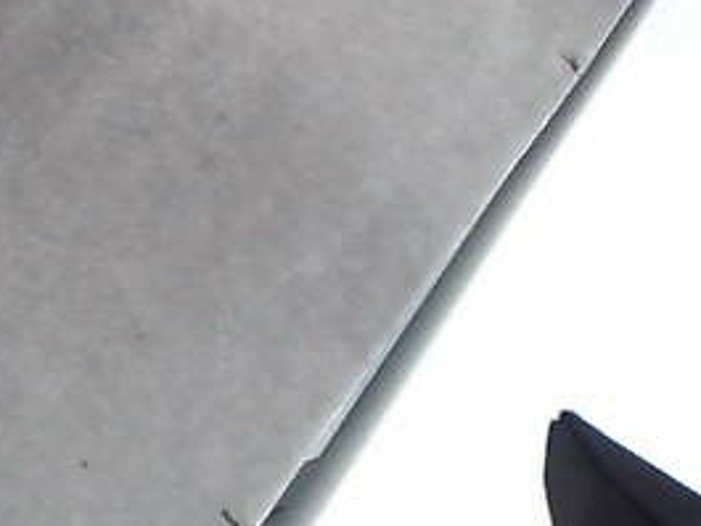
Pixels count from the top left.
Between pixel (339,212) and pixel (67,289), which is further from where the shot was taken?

pixel (339,212)

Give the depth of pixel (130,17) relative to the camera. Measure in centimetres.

34.6

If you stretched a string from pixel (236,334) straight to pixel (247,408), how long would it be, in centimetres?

2.1

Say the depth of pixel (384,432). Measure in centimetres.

36.5

